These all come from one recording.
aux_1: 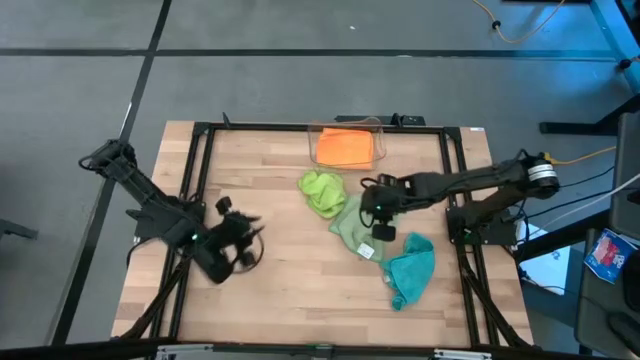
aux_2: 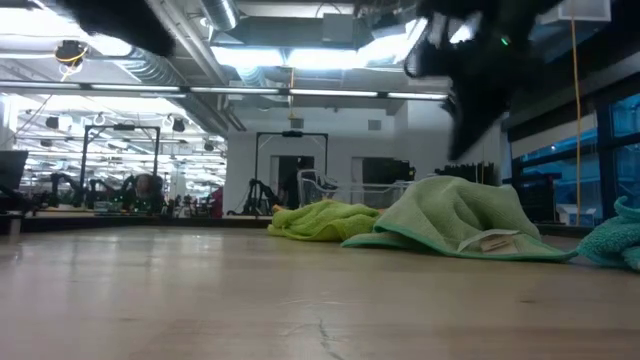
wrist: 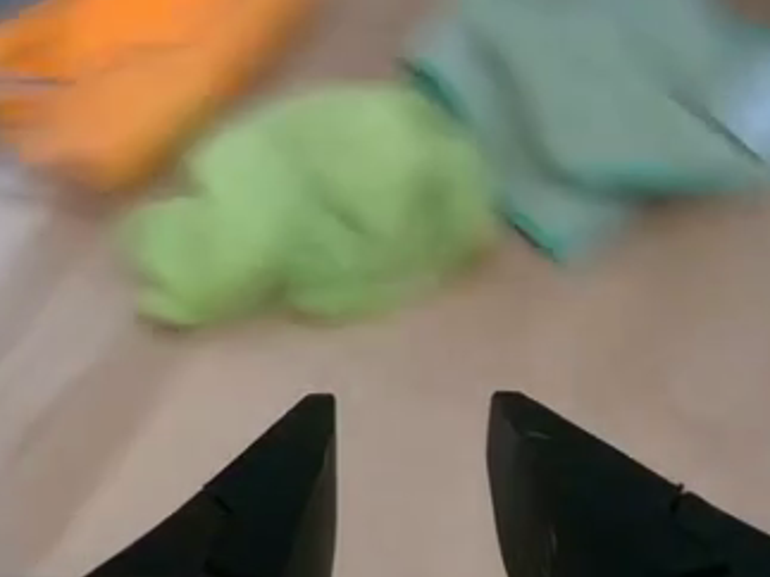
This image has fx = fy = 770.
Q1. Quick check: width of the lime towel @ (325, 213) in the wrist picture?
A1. 0.116 meters

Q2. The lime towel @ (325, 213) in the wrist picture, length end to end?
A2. 0.180 meters

